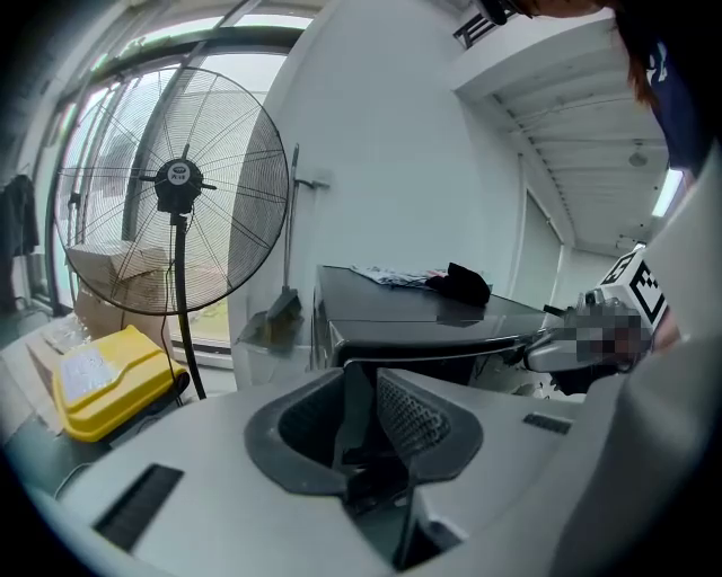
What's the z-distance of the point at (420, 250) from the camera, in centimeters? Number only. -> 101.9
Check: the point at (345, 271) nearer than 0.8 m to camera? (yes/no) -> yes
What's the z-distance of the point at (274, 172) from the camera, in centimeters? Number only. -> 63.8
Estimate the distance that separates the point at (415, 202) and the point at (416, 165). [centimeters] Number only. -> 24.3
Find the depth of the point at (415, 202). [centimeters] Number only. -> 93.9
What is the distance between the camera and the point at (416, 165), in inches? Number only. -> 35.0
